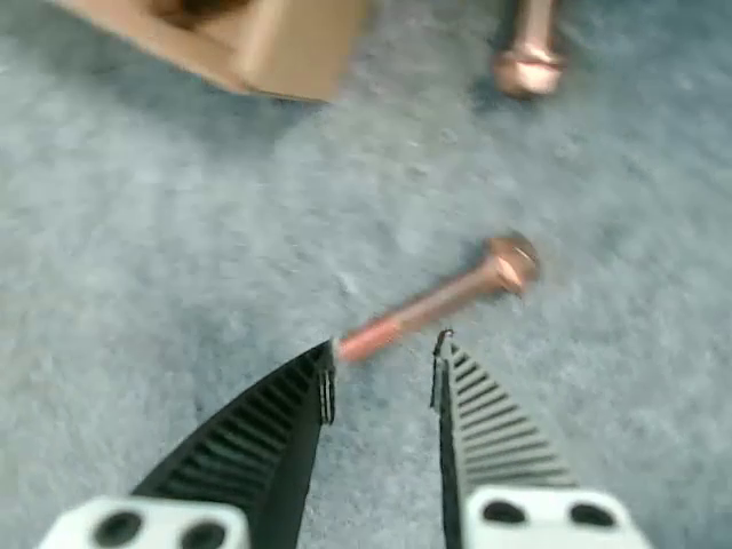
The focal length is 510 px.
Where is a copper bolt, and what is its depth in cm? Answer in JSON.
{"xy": [509, 268], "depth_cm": 15.6}
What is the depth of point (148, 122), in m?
0.192
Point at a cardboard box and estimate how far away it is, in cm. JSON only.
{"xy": [286, 48], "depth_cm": 12.0}
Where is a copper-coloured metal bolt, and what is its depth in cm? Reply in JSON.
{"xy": [527, 69], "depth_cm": 13.8}
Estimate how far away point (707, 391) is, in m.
0.156
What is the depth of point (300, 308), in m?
0.191
